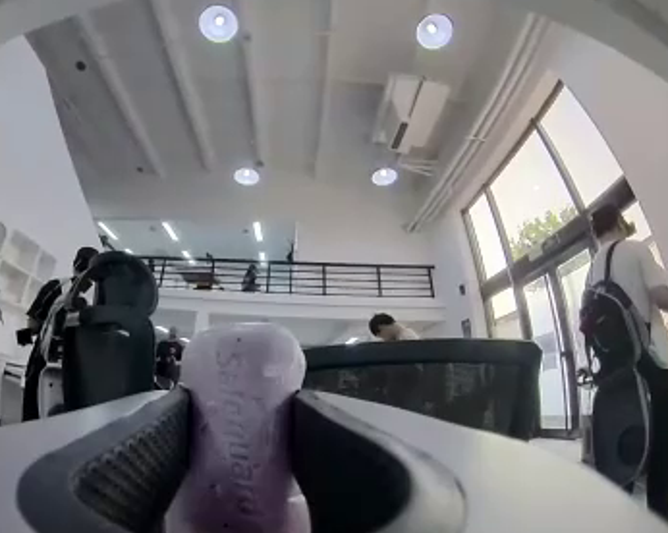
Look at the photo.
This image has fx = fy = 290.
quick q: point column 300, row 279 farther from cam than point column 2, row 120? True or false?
True.
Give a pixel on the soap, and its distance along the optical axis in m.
column 238, row 445, 0.09 m
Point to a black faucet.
Can't see any black faucet.
